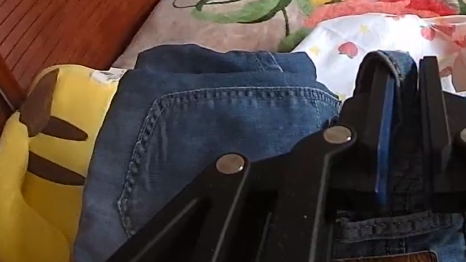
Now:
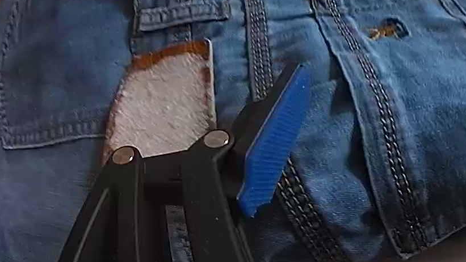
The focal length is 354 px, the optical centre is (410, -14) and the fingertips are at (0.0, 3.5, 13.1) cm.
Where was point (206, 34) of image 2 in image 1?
[426, 243]
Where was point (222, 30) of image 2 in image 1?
[440, 237]
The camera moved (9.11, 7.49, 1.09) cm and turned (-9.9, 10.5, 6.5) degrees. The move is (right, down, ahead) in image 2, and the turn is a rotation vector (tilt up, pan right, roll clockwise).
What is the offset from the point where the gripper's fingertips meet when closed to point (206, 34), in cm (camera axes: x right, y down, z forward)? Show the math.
In image 1: (426, 243)
Lens distortion: too large to triangulate
Estimated depth ~ 14.8 cm
Right of the camera ~ -9.7 cm
Down from the camera ~ 2.3 cm
Offset = (right, down, depth) - fingertips = (-9.7, 2.3, 14.8) - (0.0, 3.5, 13.1) = (-9.7, -1.2, 1.7) cm
Between the fingers? no
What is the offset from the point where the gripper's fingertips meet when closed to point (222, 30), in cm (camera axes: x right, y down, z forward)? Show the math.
In image 1: (440, 237)
Lens distortion: too large to triangulate
Estimated depth ~ 15.1 cm
Right of the camera ~ -9.0 cm
Down from the camera ~ 2.1 cm
Offset = (right, down, depth) - fingertips = (-9.0, 2.1, 15.1) - (0.0, 3.5, 13.1) = (-9.0, -1.4, 2.0) cm
Between the fingers? no
